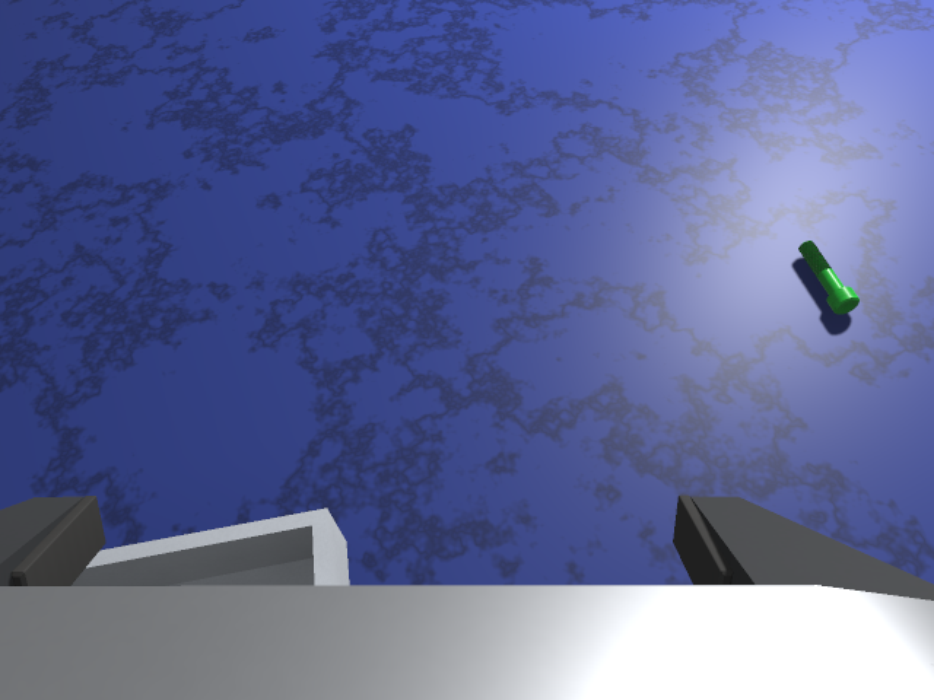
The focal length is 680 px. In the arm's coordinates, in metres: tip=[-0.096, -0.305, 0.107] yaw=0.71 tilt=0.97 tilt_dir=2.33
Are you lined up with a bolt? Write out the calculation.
Bolt: at (829, 280)
Spot straight below the gripper: (457, 685)
Gap right in the picture ≈ 0.137 m
Gap up in the picture ≈ 0.133 m
Picture right, in the arm's axes = (cos(yaw), sin(yaw)) = (cos(0.71), sin(0.71)) = (0.758, 0.652)
Picture up, in the arm's axes = (-sin(yaw), cos(yaw)) = (-0.652, 0.758)
Move = gap right × picture right + gap up × picture up = 0.137 × (0.758, 0.652) + 0.133 × (-0.652, 0.758) = (0.017, 0.190) m
New position = tip + move = (-0.096, -0.305) + (0.017, 0.190) = (-0.079, -0.115) m
Distance to move = √(0.017² + 0.190²) = 0.191 m
Lined up (within 0.02 m)? 0.191 ≥ 0.02, so no
